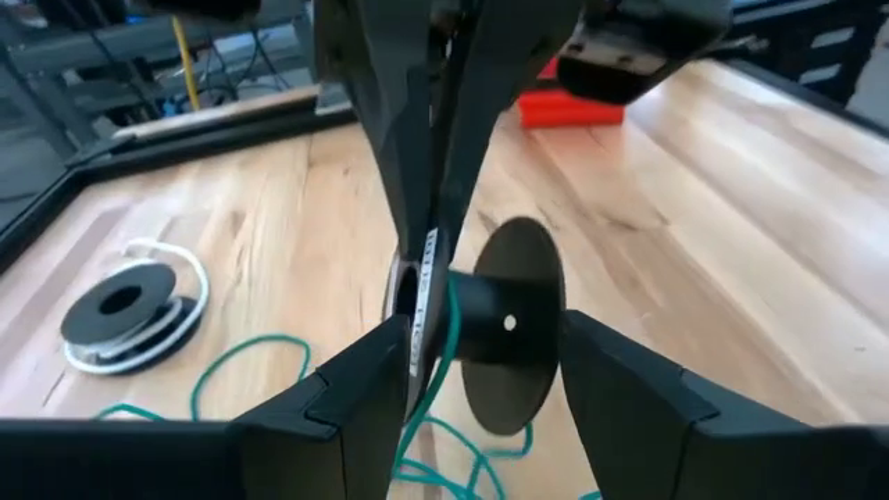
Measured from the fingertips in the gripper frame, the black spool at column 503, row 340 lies 0.01 m to the right, 0.01 m down and 0.02 m forward.
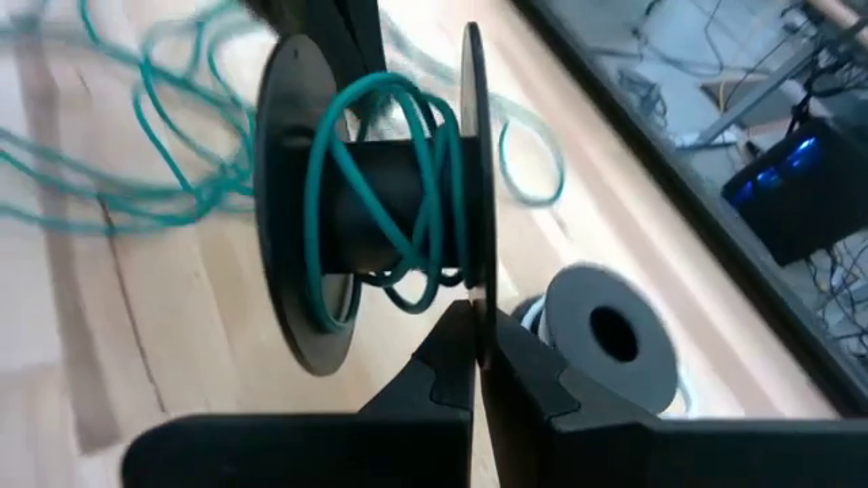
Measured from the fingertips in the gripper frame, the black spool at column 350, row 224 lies 0.03 m to the left, 0.03 m up and 0.01 m back.
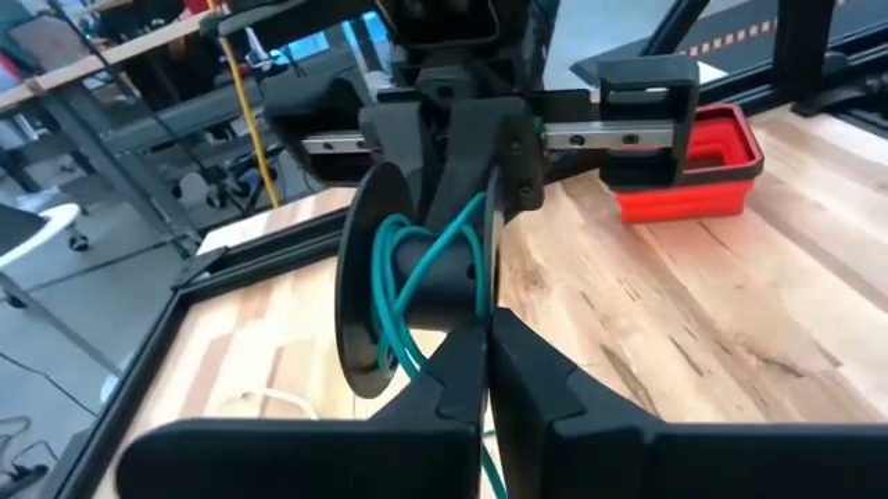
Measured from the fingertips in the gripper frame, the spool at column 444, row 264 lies 0.01 m to the left, 0.01 m up and 0.02 m forward.
